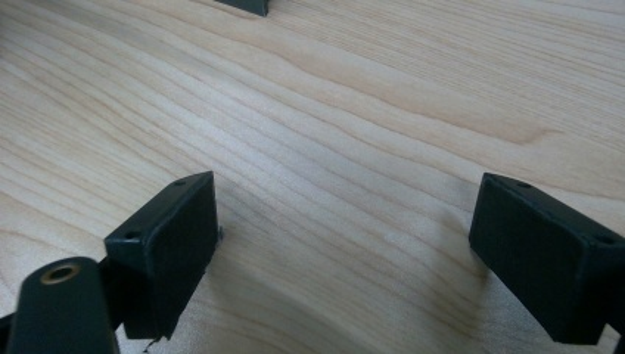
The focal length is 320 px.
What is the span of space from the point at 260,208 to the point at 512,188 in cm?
7.4

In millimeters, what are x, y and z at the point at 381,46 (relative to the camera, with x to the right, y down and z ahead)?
(32, -60, 147)

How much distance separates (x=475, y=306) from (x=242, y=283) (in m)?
0.07

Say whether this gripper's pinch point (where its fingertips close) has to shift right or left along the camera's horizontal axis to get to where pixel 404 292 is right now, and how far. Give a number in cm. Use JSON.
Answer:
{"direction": "right", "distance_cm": 1.9}

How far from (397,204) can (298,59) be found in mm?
78

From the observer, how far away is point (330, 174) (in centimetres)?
11.6

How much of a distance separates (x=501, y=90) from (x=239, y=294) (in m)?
0.13

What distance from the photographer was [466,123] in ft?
0.41

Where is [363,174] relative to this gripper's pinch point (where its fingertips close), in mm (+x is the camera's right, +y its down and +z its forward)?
(10, -7, 3)

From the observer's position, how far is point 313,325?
0.304 ft

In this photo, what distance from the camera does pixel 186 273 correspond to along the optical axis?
7.4cm

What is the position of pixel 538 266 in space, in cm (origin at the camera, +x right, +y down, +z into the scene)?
(4.9, 1.9, 6.8)

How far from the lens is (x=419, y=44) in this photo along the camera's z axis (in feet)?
0.48

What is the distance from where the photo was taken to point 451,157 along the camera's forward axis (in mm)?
119

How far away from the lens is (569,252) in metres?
0.06

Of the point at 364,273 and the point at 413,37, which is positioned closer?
the point at 364,273

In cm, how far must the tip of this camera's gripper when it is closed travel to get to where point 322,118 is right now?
3.4

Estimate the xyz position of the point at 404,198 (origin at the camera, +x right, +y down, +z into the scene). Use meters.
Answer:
(0.032, 0.008, 0.111)

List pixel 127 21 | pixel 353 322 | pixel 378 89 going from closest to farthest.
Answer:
1. pixel 353 322
2. pixel 378 89
3. pixel 127 21

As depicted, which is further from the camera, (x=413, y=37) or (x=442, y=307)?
(x=413, y=37)

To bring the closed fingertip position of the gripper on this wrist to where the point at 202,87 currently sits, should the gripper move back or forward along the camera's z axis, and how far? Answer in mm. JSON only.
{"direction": "forward", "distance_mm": 24}

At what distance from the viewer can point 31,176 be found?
0.12m

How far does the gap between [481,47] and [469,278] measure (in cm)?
10.6

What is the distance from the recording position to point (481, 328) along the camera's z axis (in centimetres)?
9.2

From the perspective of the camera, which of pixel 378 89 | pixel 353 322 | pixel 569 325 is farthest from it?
pixel 378 89

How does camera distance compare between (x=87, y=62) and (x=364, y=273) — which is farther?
(x=87, y=62)

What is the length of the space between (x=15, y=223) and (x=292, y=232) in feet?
0.31
